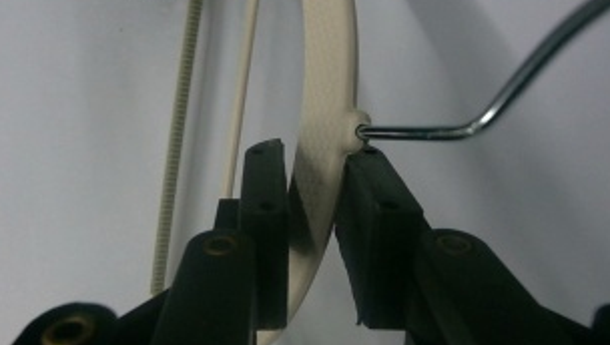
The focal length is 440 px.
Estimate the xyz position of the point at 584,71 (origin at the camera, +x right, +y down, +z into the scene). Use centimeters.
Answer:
(7.3, -2.7, 11.7)

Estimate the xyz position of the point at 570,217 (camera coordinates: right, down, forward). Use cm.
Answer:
(6.8, 1.1, 11.7)

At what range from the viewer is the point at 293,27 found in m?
0.173

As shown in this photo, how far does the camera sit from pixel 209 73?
20.1cm

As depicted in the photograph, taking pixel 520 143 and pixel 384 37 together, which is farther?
pixel 384 37

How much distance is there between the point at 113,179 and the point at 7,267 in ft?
0.487

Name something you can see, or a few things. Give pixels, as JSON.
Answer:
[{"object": "metal hook", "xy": [420, 135]}]

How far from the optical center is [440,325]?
0.216 ft

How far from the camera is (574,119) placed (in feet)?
0.386

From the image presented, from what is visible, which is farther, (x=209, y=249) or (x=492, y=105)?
(x=492, y=105)

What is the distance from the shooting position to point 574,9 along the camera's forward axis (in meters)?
0.119

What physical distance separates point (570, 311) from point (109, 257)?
0.692ft

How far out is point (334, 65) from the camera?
0.096m

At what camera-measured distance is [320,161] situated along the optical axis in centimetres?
9.9

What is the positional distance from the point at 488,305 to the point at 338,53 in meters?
0.059

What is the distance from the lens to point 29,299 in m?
0.284

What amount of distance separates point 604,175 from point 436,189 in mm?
42

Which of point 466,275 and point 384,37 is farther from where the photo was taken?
point 384,37
